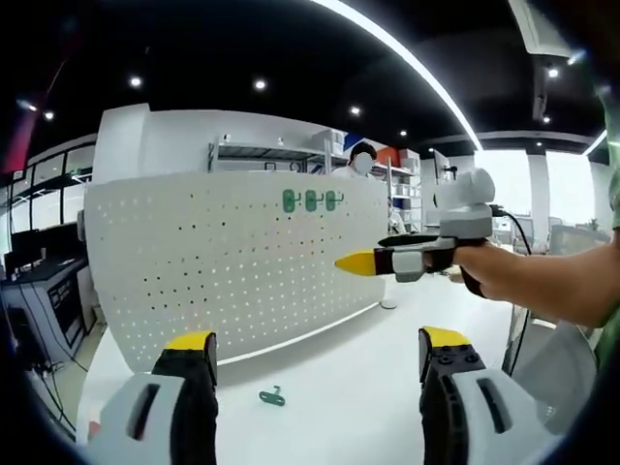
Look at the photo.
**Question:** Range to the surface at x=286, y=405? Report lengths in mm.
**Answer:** Maybe 245 mm.

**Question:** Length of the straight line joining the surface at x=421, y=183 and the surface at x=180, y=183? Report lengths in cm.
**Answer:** 557.4 cm

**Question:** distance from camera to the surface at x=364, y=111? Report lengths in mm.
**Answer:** The surface at x=364, y=111 sits about 3181 mm away.

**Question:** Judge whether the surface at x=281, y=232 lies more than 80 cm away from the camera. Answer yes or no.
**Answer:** No.

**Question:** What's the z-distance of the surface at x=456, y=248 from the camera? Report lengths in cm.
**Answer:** The camera is 17.6 cm from the surface at x=456, y=248.

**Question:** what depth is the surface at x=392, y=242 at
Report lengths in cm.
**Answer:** Roughly 27.0 cm.

